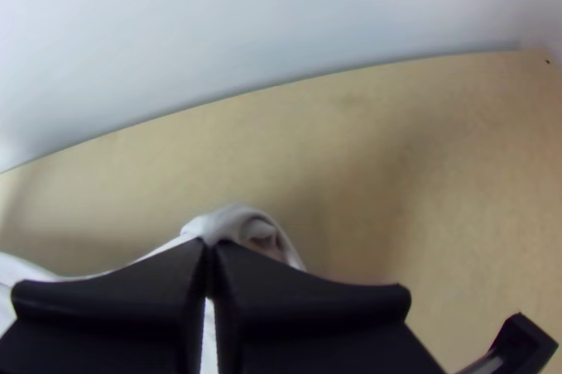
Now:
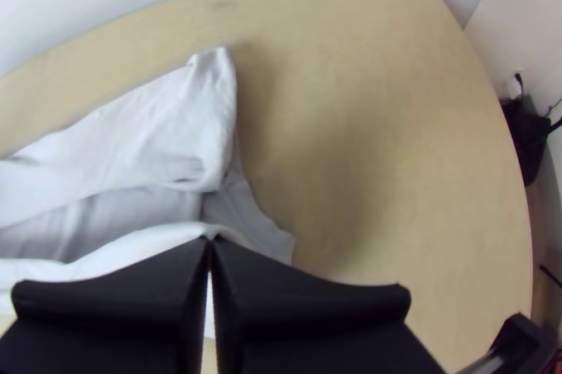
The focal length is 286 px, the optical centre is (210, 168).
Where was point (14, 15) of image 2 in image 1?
[71, 82]
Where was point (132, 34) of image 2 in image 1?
[225, 131]
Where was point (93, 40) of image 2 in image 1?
[173, 131]
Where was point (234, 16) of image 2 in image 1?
[367, 122]
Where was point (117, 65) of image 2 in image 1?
[205, 177]
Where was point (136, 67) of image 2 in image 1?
[234, 186]
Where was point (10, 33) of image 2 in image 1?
[68, 102]
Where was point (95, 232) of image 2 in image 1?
out of view
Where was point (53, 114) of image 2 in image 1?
[118, 225]
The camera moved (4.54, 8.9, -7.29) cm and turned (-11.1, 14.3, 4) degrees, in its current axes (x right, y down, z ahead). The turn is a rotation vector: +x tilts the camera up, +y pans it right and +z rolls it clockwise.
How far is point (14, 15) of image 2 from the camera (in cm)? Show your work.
Same point in image 1: (71, 82)
Lens distortion: too large to triangulate
Estimated depth ≈ 31.8 cm
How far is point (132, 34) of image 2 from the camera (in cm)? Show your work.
Same point in image 1: (225, 131)
Lens distortion: too large to triangulate
Estimated depth ≈ 33.6 cm
